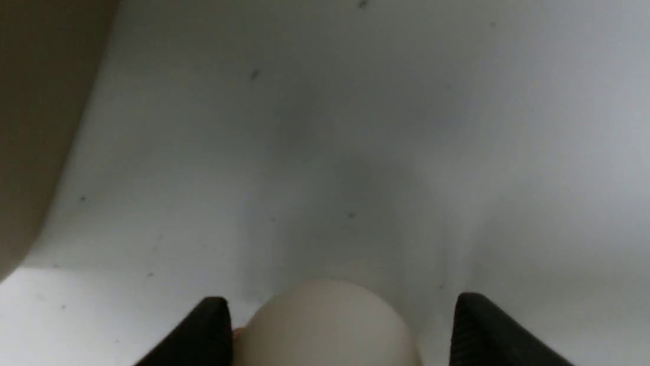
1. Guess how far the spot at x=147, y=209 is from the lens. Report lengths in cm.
Roughly 13.2 cm.
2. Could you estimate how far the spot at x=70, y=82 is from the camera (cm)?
Roughly 11.1 cm.
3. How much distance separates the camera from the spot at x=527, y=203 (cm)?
Roughly 12.1 cm.
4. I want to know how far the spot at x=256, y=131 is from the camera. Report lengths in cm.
Roughly 12.7 cm.
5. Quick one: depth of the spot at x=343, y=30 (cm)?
Roughly 12.2 cm.
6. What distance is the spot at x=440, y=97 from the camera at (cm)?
Roughly 12.1 cm.
